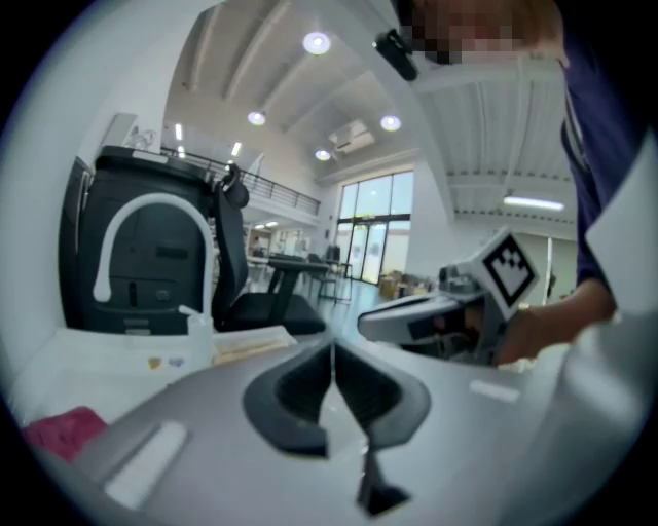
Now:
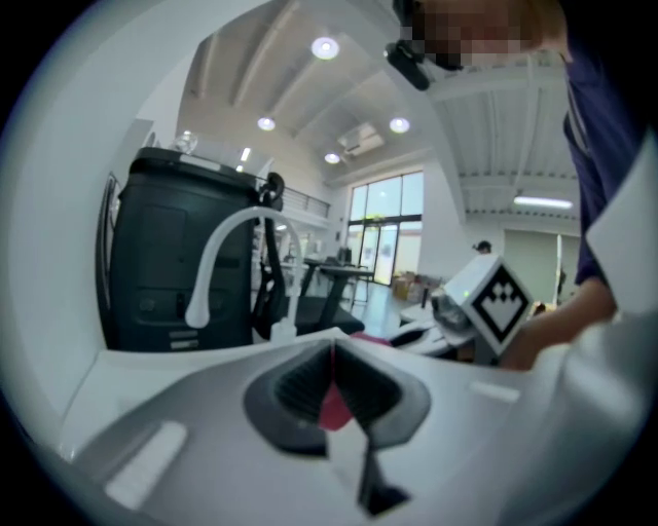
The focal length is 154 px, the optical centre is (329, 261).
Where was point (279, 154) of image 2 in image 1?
[269, 150]
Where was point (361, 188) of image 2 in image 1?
[351, 186]
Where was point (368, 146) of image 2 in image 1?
[359, 144]
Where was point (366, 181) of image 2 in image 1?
[357, 179]
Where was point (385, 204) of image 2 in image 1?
[374, 203]
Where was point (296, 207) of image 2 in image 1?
[286, 203]
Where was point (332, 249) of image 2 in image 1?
[321, 246]
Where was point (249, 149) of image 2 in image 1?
[239, 144]
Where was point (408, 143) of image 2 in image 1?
[399, 141]
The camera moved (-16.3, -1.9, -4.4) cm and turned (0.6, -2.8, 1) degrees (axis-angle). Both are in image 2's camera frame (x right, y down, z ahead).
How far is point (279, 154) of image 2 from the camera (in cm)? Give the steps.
In image 1: (269, 150)
Lens distortion: too large to triangulate
Depth ~ 470.6 cm
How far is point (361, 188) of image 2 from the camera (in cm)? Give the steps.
In image 1: (351, 186)
Lens distortion: small
With the camera's turn undone = (351, 186) rotated by (-0.6, 2.8, -1) degrees = (357, 187)
Disparity in x = 357 - 361 = -4 px, too small to triangulate
Depth ~ 588.0 cm
